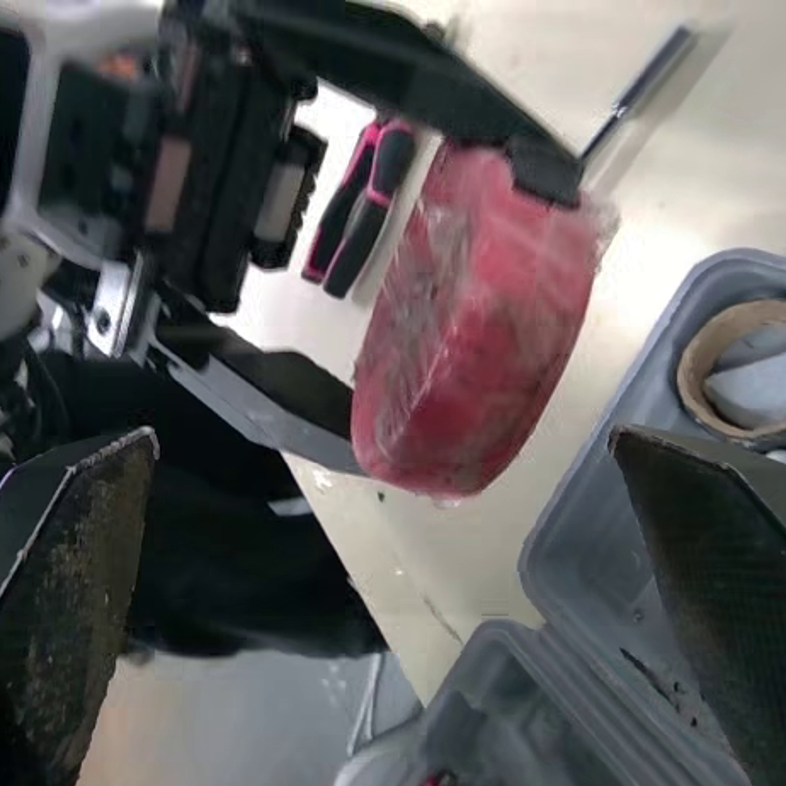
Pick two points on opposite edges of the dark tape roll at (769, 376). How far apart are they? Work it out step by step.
Actual size: about 4.1 cm
Edges: (759, 300), (780, 448)
Apparent size = sqrt((780 - 759)^2 + (448 - 300)^2) = 149 px
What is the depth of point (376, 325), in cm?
12.5
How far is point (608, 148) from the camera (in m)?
0.25
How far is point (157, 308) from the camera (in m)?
0.15
